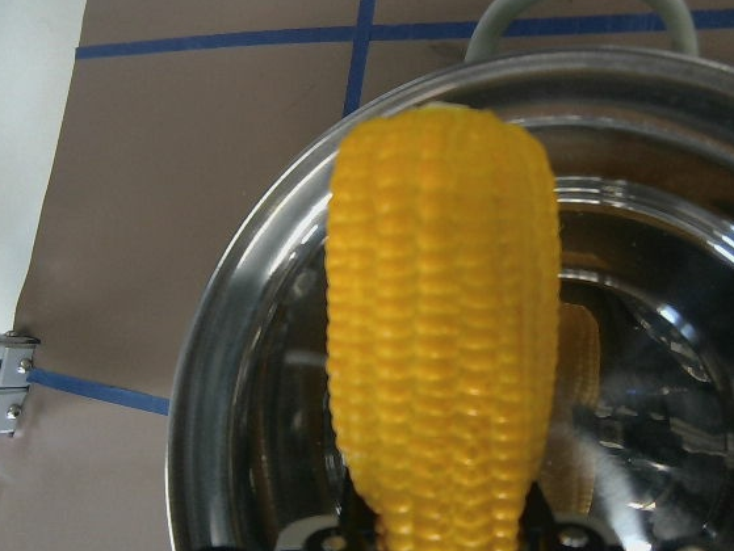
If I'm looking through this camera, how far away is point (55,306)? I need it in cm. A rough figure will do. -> 43 cm
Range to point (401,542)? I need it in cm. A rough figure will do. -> 13 cm
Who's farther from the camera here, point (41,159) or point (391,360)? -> point (41,159)
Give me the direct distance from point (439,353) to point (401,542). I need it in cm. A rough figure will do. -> 4 cm
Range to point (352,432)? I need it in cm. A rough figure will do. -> 13 cm
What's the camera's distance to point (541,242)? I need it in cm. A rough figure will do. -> 13 cm
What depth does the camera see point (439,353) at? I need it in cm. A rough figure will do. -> 13 cm
